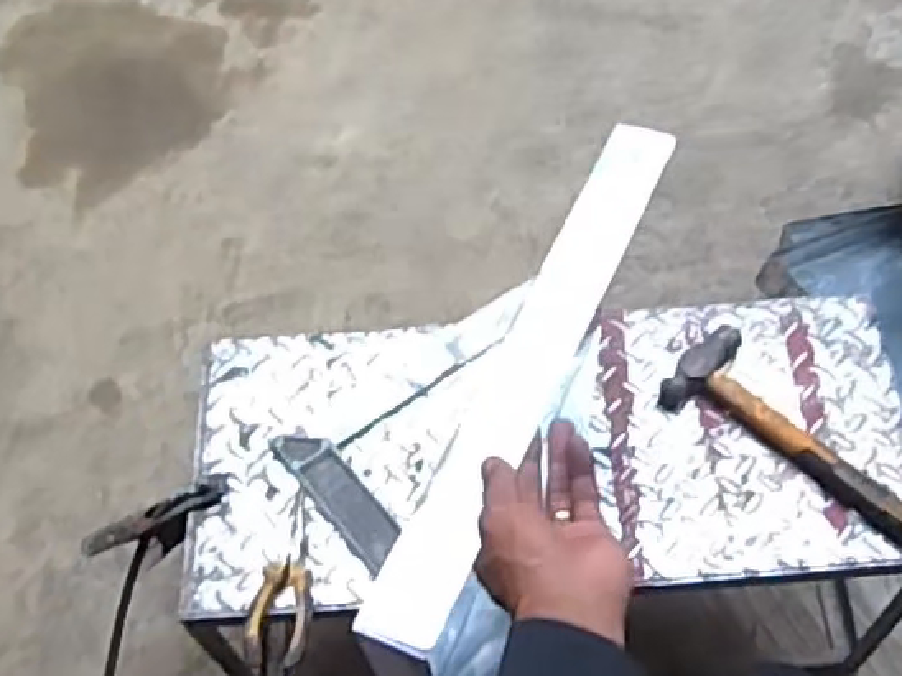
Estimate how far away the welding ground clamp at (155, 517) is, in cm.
94.3
